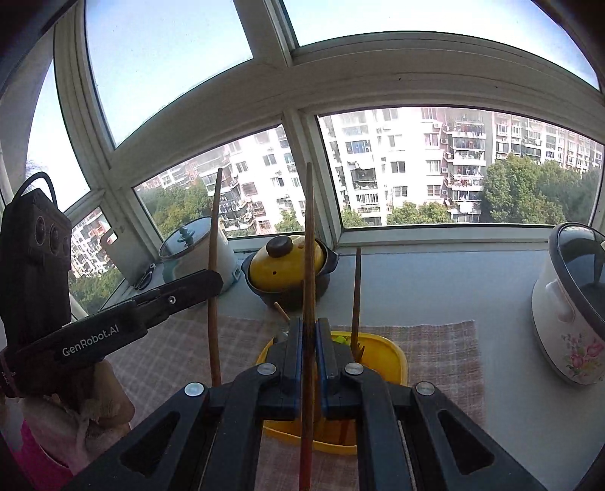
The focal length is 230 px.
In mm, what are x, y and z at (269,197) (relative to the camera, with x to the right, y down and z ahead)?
(-90, -164, 564)

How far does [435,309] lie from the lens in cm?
35.9

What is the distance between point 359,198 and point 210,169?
388 millimetres

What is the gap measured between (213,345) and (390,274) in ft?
1.278

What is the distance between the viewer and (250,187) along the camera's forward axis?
21.89 inches

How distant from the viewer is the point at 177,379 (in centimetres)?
37.2

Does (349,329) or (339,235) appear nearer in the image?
(349,329)

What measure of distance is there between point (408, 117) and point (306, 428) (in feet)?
1.594

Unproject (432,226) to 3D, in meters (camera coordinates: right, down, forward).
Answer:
(0.302, -0.086, 0.490)

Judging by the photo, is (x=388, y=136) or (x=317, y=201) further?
(x=317, y=201)

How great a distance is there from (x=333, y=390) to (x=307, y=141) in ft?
1.443

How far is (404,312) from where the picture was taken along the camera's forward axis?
374 millimetres

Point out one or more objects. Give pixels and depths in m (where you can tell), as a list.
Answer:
- pink checked woven mat (442,347): 0.299 m
- white floral rice cooker (571,302)
- yellow plastic utensil tub (393,358): 0.194 m

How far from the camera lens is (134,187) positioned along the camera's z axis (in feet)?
2.088

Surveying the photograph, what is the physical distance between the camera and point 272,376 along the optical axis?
0.240 ft

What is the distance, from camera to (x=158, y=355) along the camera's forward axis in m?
0.430

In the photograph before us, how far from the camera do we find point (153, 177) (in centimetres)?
60.1
